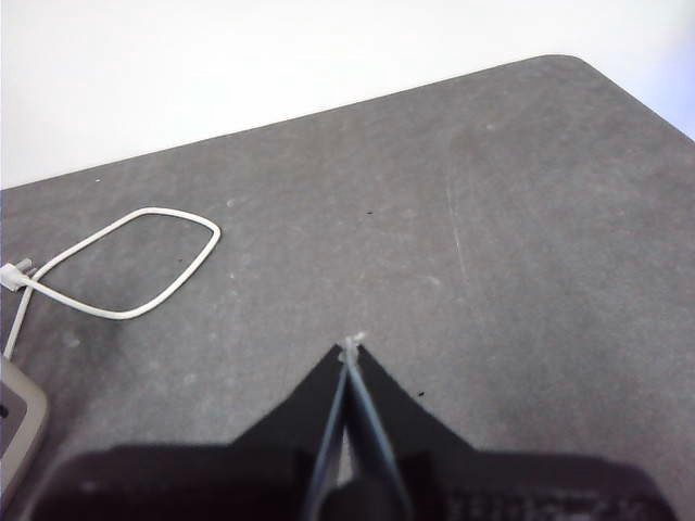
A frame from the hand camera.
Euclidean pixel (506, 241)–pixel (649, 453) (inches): 8.8
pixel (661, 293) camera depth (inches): 16.3
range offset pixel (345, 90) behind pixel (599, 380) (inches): 15.3
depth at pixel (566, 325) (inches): 16.1
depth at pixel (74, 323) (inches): 20.2
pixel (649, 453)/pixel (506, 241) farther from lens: pixel (506, 241)
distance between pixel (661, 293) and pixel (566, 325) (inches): 3.4
